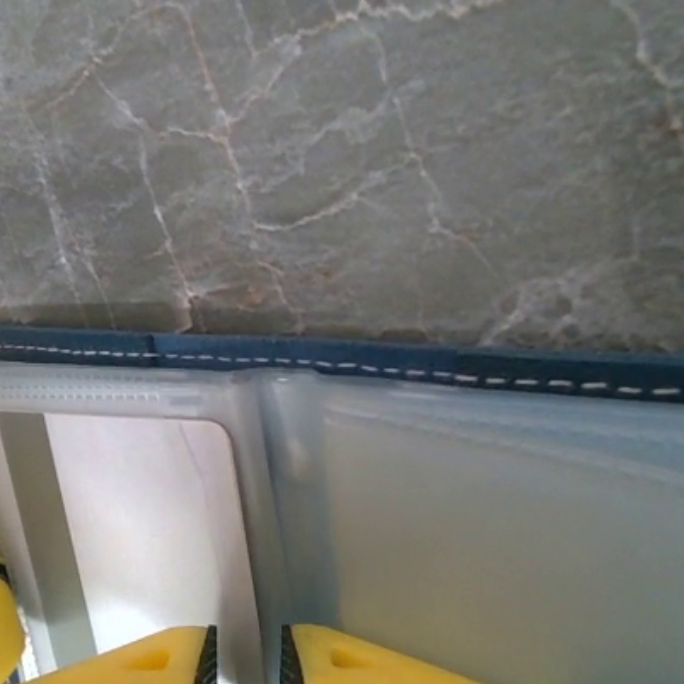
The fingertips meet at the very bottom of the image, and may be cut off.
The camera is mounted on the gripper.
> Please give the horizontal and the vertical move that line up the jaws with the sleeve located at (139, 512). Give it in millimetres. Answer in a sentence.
Pointing the fingers straight at the sleeve located at (139, 512) calls for a shift of 17 mm left and 11 mm up.
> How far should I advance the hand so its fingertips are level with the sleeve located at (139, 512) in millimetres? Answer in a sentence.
The remaining forward travel before the fingers are even with the sleeve located at (139, 512) is 18 mm.
